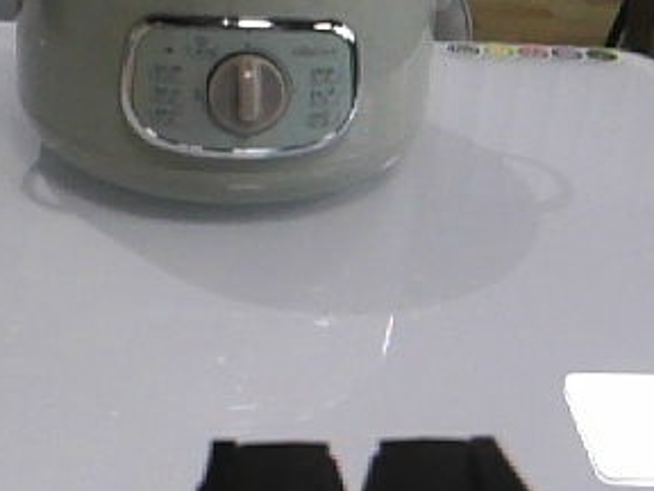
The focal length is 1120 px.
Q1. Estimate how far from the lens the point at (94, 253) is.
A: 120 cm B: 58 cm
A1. B

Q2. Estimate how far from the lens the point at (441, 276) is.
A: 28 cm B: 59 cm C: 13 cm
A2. B

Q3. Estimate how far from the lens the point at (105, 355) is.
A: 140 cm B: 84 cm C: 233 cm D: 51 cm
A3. D

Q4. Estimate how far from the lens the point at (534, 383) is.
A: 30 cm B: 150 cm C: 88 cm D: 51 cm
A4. D

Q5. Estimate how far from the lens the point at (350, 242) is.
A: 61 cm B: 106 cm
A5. A

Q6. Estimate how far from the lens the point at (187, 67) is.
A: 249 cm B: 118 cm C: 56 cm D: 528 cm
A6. C

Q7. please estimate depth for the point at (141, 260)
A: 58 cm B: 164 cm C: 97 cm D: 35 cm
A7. A

